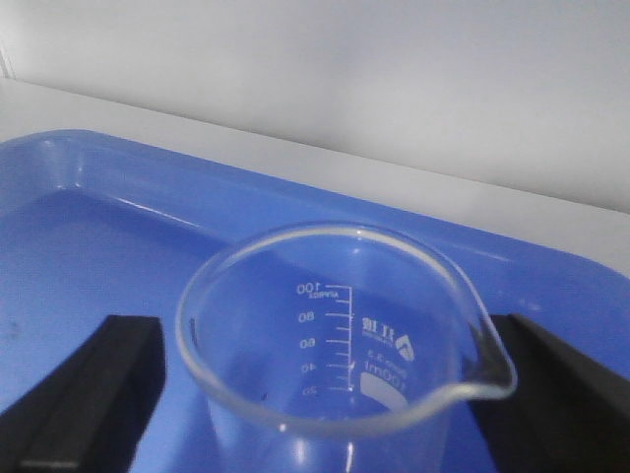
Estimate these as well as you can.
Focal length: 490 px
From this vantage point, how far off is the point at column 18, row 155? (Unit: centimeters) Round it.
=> approximately 27 centimeters
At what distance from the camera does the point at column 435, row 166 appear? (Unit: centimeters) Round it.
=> approximately 32 centimeters
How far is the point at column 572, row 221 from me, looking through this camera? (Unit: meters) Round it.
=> approximately 0.27 meters
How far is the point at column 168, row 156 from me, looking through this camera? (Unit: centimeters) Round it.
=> approximately 25 centimeters
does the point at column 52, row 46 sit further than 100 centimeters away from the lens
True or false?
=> false
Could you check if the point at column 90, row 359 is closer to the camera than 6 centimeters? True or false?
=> false
